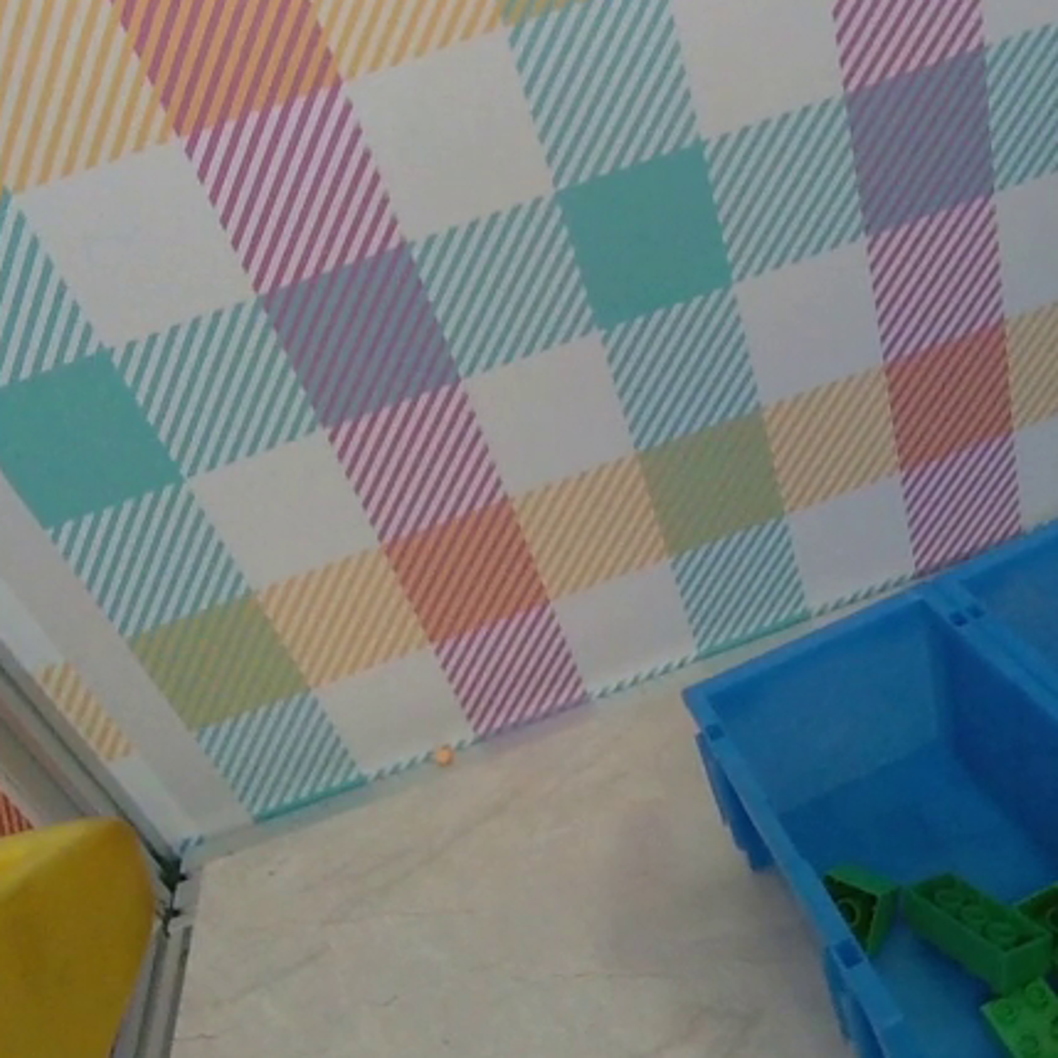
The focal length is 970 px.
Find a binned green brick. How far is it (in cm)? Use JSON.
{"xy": [970, 926], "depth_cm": 44.3}
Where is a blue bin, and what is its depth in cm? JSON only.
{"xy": [889, 746], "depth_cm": 56.4}
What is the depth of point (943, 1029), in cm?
44.5
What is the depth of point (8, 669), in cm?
59.3
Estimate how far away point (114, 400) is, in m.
0.537
